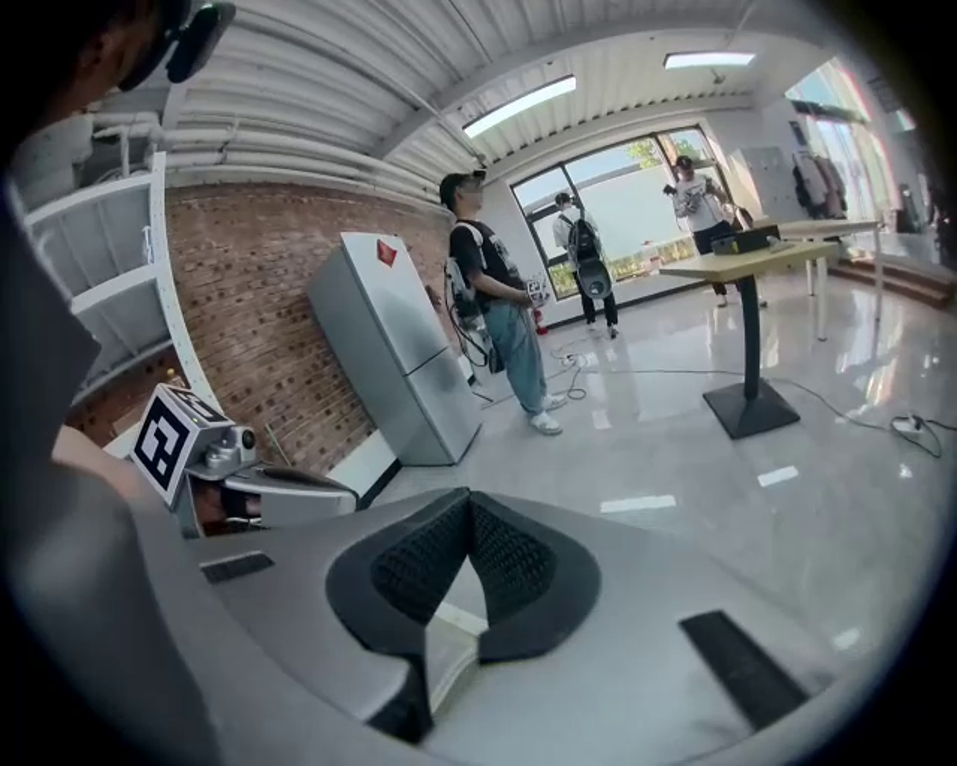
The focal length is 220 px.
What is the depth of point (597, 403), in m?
1.332
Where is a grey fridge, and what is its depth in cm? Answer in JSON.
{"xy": [397, 361], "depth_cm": 114.9}
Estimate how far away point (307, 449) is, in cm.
112.6
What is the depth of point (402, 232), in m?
2.242
